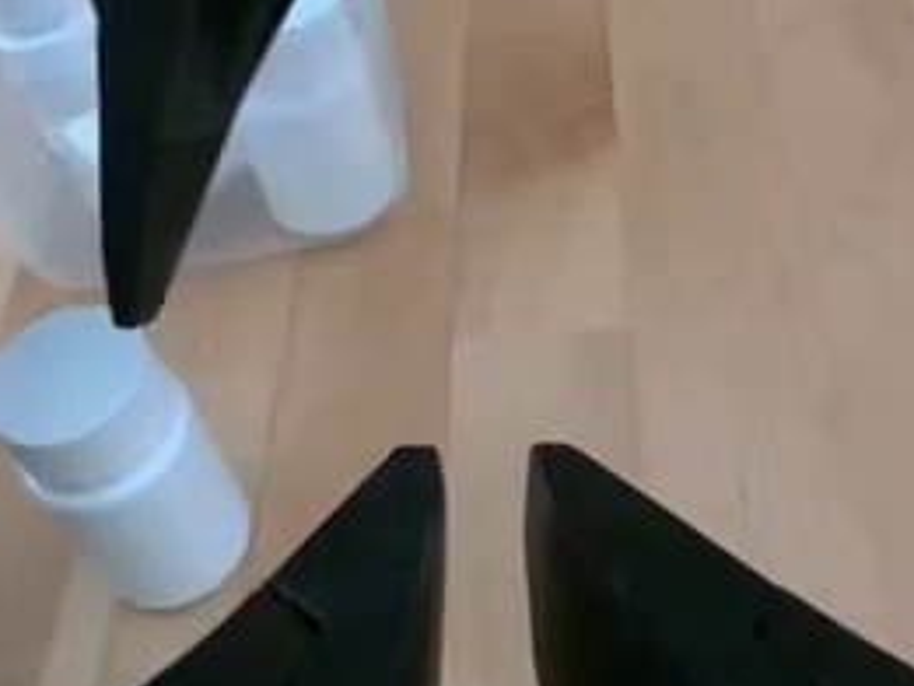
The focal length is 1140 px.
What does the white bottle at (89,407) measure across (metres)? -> 0.036 m
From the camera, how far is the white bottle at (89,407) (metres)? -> 0.226 m
